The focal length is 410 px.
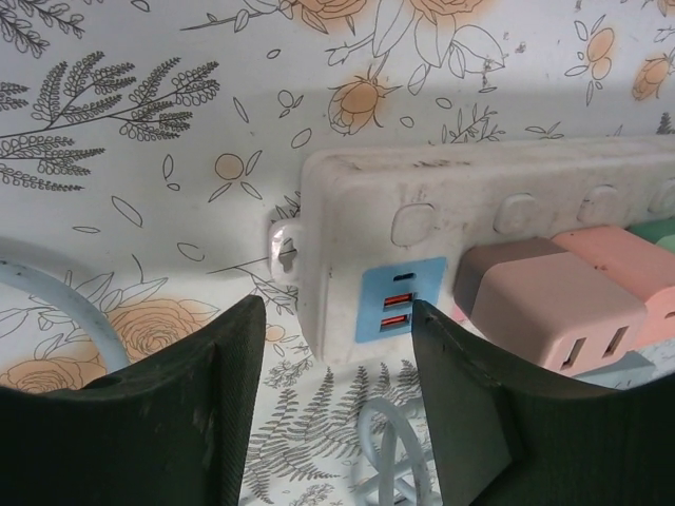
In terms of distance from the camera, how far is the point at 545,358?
0.396ft

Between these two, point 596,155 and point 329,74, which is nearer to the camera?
point 329,74

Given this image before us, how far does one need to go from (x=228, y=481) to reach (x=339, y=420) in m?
0.135

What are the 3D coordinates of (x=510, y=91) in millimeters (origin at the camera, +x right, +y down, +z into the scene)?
(69, -63, 159)

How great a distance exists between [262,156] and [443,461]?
0.105m

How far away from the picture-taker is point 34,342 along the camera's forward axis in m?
0.143

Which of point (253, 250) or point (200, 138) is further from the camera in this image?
point (253, 250)

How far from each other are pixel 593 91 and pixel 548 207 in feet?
0.206

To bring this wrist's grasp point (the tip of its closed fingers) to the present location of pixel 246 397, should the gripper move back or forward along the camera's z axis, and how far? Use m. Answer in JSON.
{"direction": "back", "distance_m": 0.028}

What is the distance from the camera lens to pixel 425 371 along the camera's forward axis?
123 millimetres

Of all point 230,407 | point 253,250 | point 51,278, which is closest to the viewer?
point 230,407

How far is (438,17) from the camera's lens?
0.134 m

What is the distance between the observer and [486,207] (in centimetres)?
14.4

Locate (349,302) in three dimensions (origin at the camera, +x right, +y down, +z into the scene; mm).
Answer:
(6, 17, 143)

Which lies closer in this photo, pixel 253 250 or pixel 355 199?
pixel 355 199

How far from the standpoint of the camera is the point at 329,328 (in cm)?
14.6

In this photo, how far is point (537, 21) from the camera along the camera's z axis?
0.148m

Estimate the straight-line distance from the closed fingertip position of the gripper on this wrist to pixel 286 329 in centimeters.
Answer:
4.2

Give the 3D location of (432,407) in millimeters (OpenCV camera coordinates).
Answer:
(27, 42, 112)

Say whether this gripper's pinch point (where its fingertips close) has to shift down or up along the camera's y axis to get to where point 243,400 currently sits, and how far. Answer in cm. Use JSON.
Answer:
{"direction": "down", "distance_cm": 2.3}

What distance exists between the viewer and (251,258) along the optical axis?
0.515 ft

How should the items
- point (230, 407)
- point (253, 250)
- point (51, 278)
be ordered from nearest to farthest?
1. point (230, 407)
2. point (51, 278)
3. point (253, 250)

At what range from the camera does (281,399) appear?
0.204m

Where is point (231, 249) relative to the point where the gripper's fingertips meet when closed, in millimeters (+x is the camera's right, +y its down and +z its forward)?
(-39, -20, 3)

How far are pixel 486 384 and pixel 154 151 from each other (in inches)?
4.39

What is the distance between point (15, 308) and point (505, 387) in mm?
149

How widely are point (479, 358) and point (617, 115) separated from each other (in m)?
0.162
